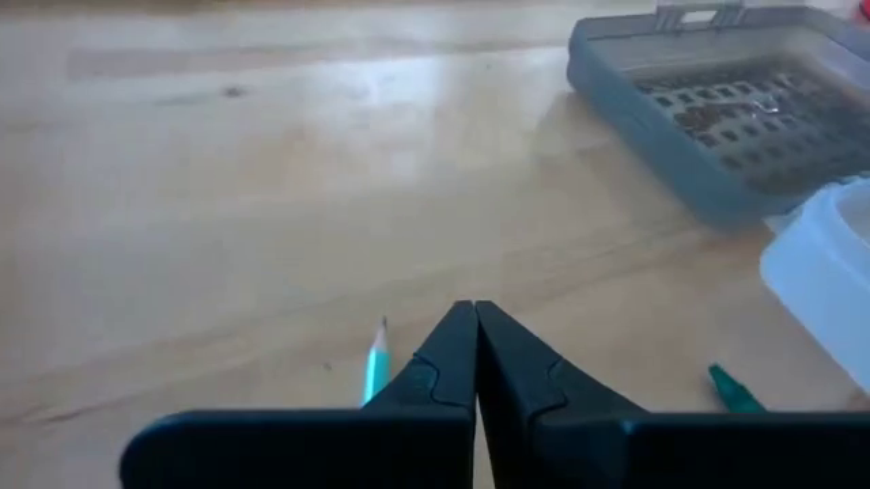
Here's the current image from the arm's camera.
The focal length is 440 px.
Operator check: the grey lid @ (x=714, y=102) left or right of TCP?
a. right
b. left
a
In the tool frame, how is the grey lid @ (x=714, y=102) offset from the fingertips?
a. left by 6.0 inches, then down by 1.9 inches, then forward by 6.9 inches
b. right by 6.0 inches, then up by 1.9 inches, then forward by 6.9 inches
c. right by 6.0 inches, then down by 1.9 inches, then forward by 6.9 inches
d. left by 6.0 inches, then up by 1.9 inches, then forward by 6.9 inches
b
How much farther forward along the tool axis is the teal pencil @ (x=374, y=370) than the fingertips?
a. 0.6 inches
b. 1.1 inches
a
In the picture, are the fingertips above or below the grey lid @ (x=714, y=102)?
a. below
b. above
a
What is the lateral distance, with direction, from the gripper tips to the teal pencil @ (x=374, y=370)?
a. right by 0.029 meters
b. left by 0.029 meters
b
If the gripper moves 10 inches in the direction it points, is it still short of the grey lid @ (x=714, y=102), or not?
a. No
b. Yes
a
